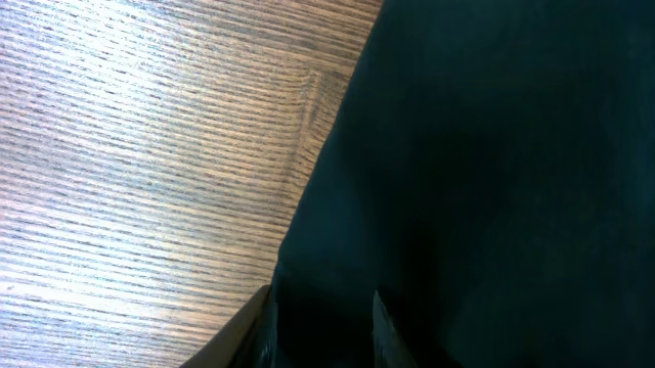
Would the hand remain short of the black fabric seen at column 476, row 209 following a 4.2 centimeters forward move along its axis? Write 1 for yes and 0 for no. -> 0
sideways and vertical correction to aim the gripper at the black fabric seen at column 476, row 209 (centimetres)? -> 5.3 centimeters to the right, then 1.3 centimeters up.
